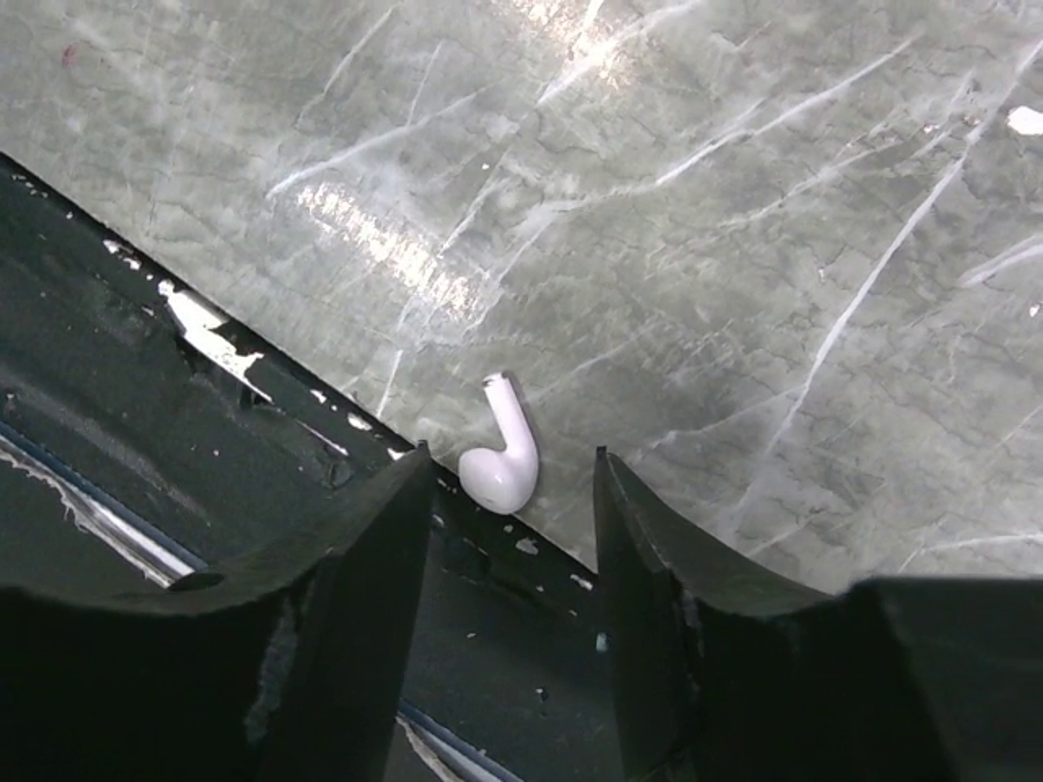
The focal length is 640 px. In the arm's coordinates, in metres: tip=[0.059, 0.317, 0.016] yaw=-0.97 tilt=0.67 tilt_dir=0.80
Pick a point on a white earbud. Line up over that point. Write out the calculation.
White earbud: pixel (497, 479)
Where the gripper would land: (510, 466)
Gap right in the picture ≈ -0.003 m
Gap up in the picture ≈ -0.003 m
Picture right, in the arm's axes = (cos(yaw), sin(yaw)) = (cos(-0.97), sin(-0.97)) = (0.565, -0.825)
Picture up, in the arm's axes = (-sin(yaw), cos(yaw)) = (0.825, 0.565)
Move = gap right * picture right + gap up * picture up = -0.003 * (0.565, -0.825) + (-0.003) * (0.825, 0.565) = (-0.004, 0.001) m
Goal = tip + move = (0.059, 0.317) + (-0.004, 0.001) = (0.055, 0.318) m
Length of the move = sqrt((-0.004)^2 + 0.001^2) = 0.004 m
Already lined up (within 0.02 m)? 0.004 < 0.02, so yes
